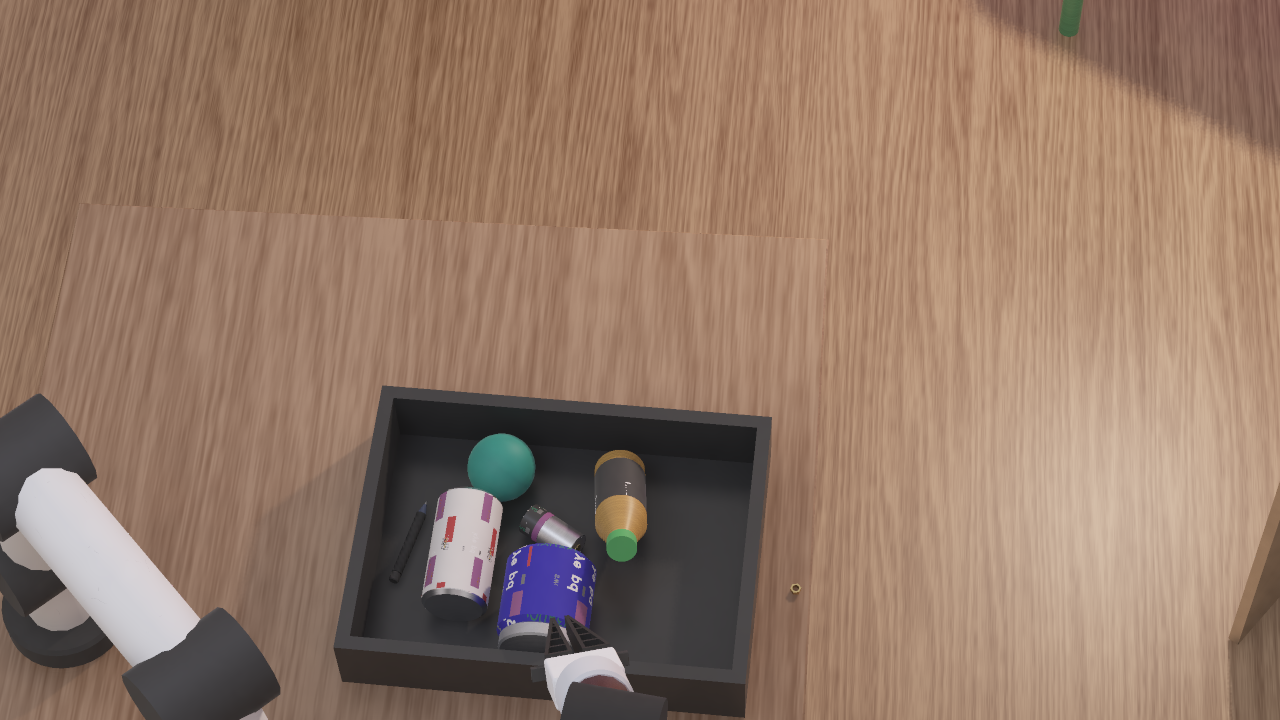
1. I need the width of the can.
0.2 ft
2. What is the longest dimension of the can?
0.4 ft
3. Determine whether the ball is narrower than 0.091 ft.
no
